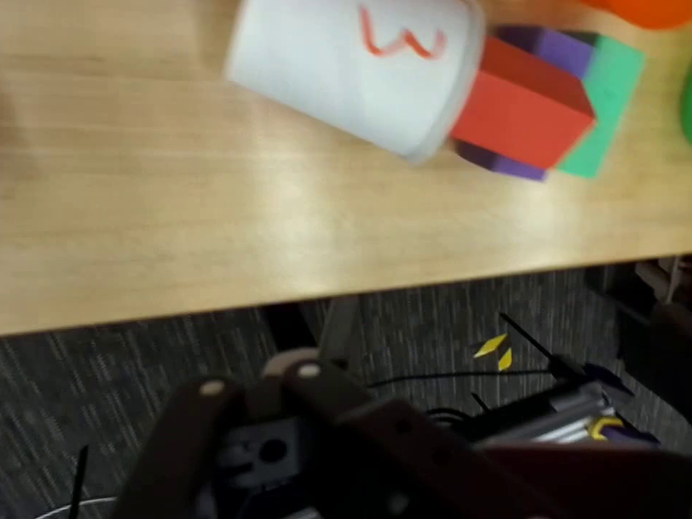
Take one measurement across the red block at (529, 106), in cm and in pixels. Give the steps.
Real size: about 4.8 cm
Edges: (510, 158), (546, 62)
Apparent size = sqrt((546 - 510)^2 + (158 - 62)^2) = 103 px
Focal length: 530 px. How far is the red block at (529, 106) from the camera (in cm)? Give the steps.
Distance from the camera = focal length * real size / apparent size = 530 * 4.8 / 103 = 24.7 cm
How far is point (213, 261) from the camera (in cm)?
27.7
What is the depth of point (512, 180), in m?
0.328
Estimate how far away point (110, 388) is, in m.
1.449
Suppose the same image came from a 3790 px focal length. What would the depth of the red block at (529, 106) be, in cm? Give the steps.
Distance from the camera = focal length * real size / apparent size = 3790 * 4.8 / 103 = 176.6 cm
